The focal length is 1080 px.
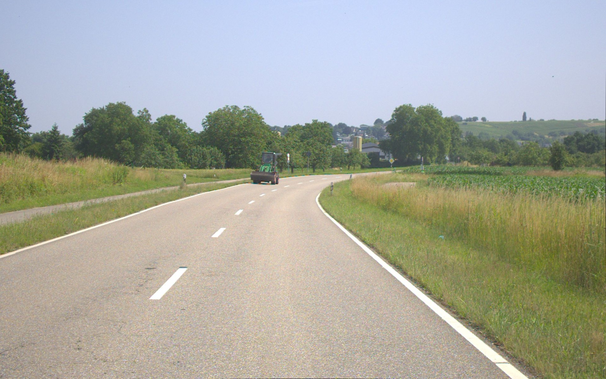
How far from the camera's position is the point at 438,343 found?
970cm

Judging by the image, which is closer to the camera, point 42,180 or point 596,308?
point 596,308

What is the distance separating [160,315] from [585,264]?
19.7ft

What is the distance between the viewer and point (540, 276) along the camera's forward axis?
14.4 meters

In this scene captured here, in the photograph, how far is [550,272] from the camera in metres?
15.4

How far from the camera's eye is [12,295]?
502 inches

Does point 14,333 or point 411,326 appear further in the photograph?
point 411,326

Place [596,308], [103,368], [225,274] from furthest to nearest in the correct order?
1. [225,274]
2. [596,308]
3. [103,368]

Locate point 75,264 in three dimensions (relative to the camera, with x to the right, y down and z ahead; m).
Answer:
(-3.52, 1.22, 16.87)

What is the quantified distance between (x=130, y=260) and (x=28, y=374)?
32.3 feet

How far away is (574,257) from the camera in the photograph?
14.7m

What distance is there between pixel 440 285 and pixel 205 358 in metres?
5.80

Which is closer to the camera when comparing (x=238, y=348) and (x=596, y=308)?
(x=238, y=348)

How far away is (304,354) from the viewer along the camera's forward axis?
889 cm

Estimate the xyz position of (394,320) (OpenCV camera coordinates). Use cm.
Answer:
(96, 138, 1111)

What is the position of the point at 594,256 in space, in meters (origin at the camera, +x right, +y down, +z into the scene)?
(3.79, 0.91, 13.95)

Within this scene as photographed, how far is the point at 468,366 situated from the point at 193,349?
232 centimetres

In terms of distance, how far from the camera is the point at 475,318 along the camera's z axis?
11.1 m

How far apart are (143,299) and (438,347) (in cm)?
445

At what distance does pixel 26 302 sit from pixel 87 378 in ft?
14.5

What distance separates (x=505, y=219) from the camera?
20338mm

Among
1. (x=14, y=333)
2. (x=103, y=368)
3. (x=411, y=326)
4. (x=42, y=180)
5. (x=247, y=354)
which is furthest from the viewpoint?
(x=42, y=180)

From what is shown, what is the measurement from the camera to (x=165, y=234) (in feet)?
80.0
